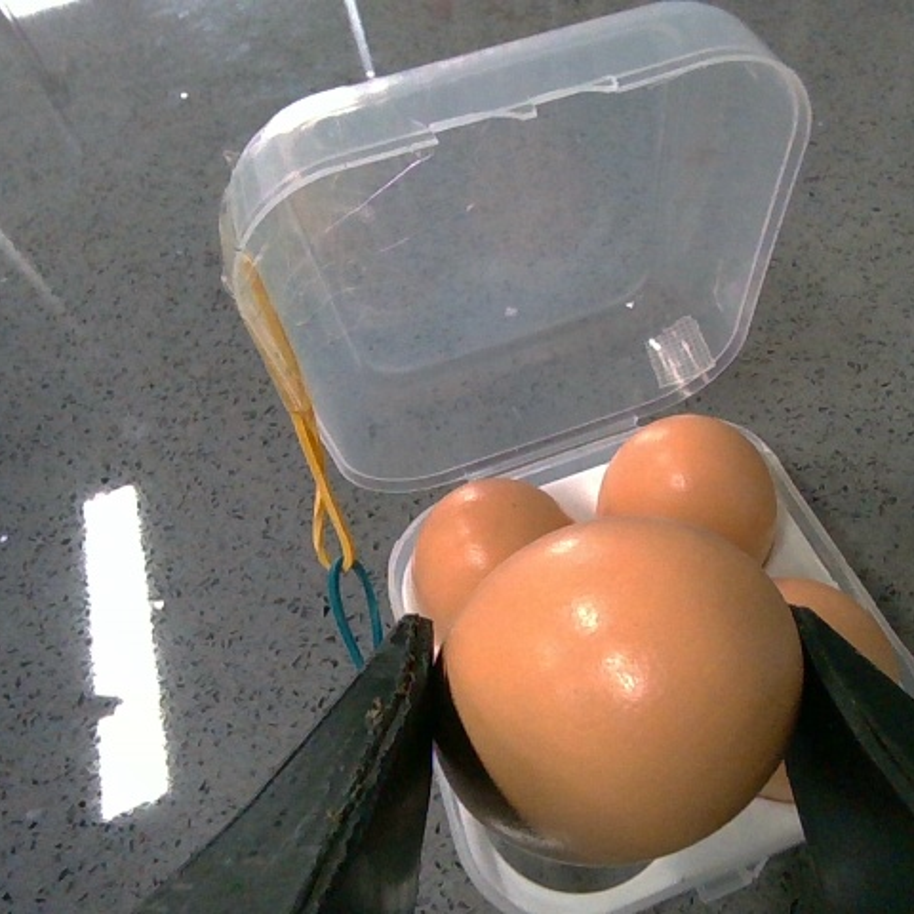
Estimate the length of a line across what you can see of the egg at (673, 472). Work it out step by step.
Physical span ~ 3.8 cm
Edges: (615, 455), (776, 502)
Apparent span = sqrt((776 - 615)**2 + (502 - 455)**2) = 168 px
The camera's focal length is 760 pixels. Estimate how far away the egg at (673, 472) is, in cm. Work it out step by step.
Distance = focal length * physical span / apparent span = 760 * 3.8 / 168 = 17.2 cm
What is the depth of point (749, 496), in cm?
16.8
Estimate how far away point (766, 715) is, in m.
0.08
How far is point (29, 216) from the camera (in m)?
0.37
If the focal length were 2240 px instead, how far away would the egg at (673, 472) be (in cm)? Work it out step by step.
Distance = focal length * physical span / apparent span = 2240 * 3.8 / 168 = 50.7 cm
